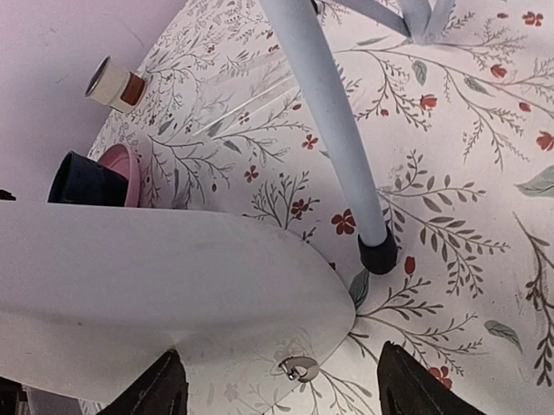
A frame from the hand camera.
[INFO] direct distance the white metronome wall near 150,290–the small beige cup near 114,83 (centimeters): 44.4
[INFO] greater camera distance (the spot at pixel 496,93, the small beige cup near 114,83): small beige cup near 114,83
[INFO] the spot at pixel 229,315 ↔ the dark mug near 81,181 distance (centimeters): 28.2
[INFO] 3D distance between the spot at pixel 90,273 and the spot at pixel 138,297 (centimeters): 1.8
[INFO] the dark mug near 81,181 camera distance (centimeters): 29.6
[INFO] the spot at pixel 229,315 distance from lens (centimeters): 10.6
